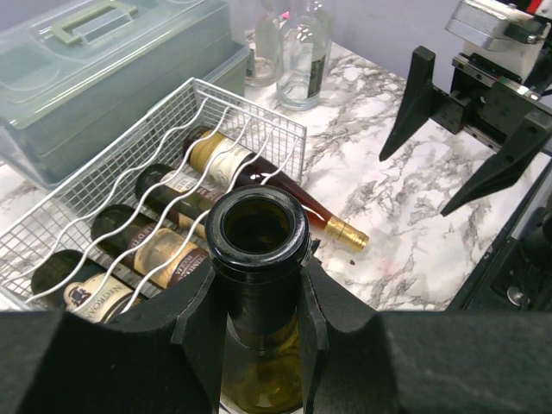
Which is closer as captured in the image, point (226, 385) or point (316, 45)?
point (226, 385)

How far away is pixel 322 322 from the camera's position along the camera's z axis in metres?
0.069

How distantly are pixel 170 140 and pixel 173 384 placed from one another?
51.8 cm

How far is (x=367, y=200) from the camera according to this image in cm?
58.0

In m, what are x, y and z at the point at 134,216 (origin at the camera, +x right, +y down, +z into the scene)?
(-0.194, 0.007, 0.453)

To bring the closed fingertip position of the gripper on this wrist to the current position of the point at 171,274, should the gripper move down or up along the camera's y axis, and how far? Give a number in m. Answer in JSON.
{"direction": "down", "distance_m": 0.059}

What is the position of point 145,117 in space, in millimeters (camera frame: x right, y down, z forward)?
(-183, -128, 461)

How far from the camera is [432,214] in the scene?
567 millimetres

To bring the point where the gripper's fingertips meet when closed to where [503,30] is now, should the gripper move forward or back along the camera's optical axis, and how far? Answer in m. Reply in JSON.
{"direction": "forward", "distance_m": 0.093}

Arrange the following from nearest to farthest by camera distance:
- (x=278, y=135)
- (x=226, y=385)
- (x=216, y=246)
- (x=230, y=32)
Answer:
(x=216, y=246) < (x=226, y=385) < (x=230, y=32) < (x=278, y=135)

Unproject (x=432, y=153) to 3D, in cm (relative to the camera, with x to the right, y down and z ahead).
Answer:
(29.5, -11.1, 64.6)

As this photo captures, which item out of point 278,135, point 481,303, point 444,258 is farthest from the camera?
point 278,135

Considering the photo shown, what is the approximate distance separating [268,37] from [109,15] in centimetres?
31.7

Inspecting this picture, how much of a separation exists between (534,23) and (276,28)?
53.7 centimetres

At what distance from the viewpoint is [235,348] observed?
0.505 feet

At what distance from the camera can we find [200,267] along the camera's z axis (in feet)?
0.373

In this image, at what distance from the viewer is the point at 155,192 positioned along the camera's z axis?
48.4cm

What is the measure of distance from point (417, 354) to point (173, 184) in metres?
0.483

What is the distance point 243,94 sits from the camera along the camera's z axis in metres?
0.702

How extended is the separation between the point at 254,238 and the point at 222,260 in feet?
0.089

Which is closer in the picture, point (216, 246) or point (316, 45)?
point (216, 246)

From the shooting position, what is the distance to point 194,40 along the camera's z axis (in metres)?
0.526

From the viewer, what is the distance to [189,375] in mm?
74

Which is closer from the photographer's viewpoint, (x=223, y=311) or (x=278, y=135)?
(x=223, y=311)

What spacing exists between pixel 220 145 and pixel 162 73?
0.134 metres

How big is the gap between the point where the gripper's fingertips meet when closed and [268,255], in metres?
0.055

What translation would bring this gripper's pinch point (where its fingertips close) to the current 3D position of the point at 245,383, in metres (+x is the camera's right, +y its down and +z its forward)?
(-0.009, 0.063, 0.011)
